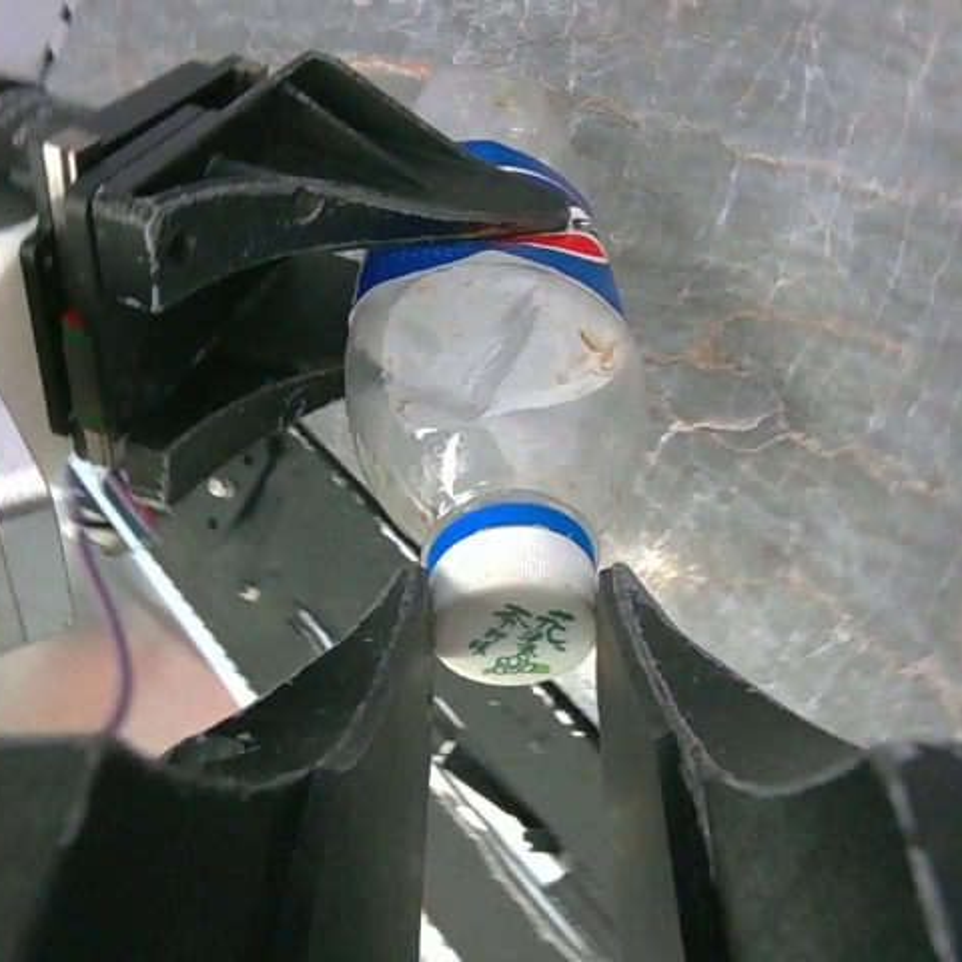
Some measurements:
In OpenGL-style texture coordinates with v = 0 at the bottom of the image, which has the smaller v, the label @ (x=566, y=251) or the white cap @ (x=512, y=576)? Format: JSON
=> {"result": "the white cap"}
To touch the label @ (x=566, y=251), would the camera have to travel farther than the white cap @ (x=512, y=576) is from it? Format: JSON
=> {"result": "yes"}
